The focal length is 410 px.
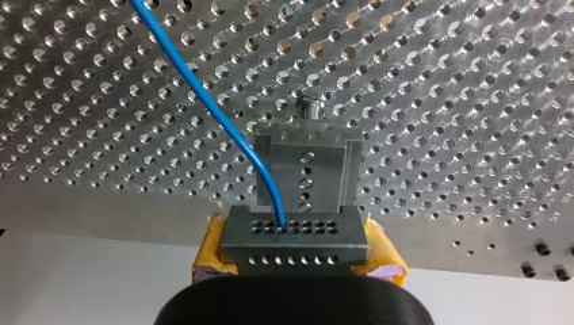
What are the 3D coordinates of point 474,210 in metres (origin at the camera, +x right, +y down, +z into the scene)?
(0.152, 0.030, 0.335)

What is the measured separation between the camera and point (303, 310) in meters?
0.076

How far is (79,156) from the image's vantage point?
0.323 m

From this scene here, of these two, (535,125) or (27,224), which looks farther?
(27,224)

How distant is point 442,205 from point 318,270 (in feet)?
0.803

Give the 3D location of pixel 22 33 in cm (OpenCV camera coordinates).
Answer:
(-17.1, -9.0, 26.2)

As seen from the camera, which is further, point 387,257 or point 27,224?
point 27,224

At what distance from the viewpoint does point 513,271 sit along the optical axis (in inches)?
14.76

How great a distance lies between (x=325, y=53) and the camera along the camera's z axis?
0.257m

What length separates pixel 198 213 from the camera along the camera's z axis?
0.356 m

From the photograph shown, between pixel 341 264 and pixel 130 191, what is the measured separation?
0.275 m

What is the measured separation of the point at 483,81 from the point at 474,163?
2.60 inches

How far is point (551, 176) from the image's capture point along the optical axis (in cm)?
30.6

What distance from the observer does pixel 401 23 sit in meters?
0.242

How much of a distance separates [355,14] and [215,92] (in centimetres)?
10.4

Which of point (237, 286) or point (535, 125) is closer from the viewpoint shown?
point (237, 286)

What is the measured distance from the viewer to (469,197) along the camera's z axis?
0.326 metres
